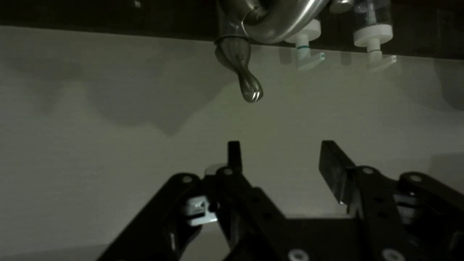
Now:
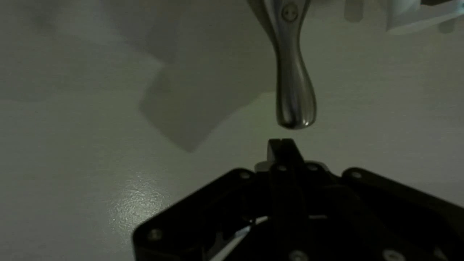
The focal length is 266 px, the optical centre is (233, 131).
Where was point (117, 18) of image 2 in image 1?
[145, 73]
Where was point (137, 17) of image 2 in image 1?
[156, 72]
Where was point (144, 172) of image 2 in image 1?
[164, 164]
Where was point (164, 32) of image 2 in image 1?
[172, 79]
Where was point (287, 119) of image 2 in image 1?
moved
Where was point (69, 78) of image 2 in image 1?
[119, 109]
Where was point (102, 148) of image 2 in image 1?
[139, 150]
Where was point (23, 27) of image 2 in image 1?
[93, 82]
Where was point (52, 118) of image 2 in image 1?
[109, 134]
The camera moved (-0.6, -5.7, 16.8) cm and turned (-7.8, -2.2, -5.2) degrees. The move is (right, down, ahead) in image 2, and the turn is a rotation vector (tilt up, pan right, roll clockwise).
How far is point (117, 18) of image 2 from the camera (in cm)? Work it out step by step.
Match in image 1: (145, 73)
Lens distortion: small
Corrected for the turn = (145, 73) rotated by (7.8, 2.2, 5.2) degrees = (160, 27)
Disparity in x = 160 - 117 = 43 px
Pixels from centre = 160 - 233 = -73 px
Depth = (focal length * move right - pixels from centre * move ahead) / disparity = (266 * (-0.6) - (-73) * 16.8) / 43 = (-159.6 - (-1226.4)) / 43 = 1066.8 / 43 = 24.8 cm
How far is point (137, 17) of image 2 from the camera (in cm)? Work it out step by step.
Match in image 1: (156, 72)
Lens distortion: small
Corrected for the turn = (156, 72) rotated by (7.8, 2.2, 5.2) degrees = (171, 27)
Disparity in x = 171 - 137 = 34 px
Pixels from centre = 171 - 233 = -62 px
Depth = (focal length * move right - pixels from centre * move ahead) / disparity = (266 * (-0.6) - (-62) * 16.8) / 34 = (-159.6 - (-1041.6)) / 34 = 882 / 34 = 25.9 cm
